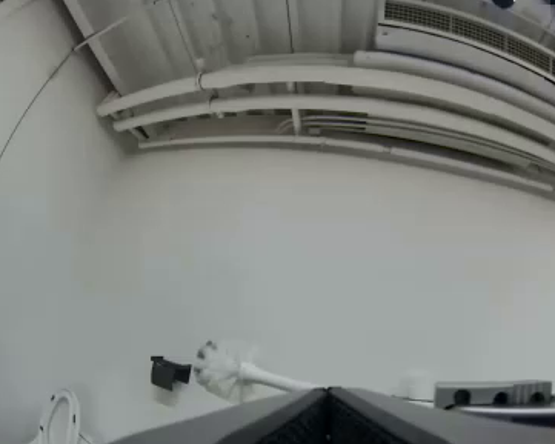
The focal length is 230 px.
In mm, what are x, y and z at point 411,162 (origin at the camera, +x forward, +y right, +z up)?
(1359, 835, 422)

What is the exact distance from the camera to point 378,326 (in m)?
0.898

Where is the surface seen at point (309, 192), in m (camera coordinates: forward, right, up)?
(1.352, 0.183, 0.172)

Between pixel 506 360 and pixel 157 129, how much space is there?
2940mm

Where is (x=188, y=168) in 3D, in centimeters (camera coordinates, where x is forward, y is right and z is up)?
(167.1, -63.0, 39.1)

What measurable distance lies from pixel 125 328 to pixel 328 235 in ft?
4.092

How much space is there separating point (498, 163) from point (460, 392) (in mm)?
1809

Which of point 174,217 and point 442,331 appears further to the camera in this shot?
point 174,217

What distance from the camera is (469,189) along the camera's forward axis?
1.187 m

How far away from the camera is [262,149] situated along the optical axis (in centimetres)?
161.5

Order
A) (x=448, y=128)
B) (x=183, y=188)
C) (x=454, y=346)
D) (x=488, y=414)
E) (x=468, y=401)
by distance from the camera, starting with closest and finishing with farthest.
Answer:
(x=488, y=414) → (x=468, y=401) → (x=454, y=346) → (x=448, y=128) → (x=183, y=188)

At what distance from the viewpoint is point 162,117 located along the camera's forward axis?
1.558m

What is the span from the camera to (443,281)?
3.080ft

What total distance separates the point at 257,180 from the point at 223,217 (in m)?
0.309

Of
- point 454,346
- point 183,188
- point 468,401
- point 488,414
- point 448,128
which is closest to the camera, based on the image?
point 488,414

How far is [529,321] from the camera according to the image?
71.0 cm

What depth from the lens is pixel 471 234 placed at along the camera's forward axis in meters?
1.039

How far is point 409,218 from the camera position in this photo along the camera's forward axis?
1.154 metres

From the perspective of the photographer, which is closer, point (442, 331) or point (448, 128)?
point (442, 331)

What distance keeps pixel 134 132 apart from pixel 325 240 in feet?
5.704

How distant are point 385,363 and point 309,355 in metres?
0.344

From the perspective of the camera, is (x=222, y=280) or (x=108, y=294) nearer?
(x=222, y=280)

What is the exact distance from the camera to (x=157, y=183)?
5.450 ft
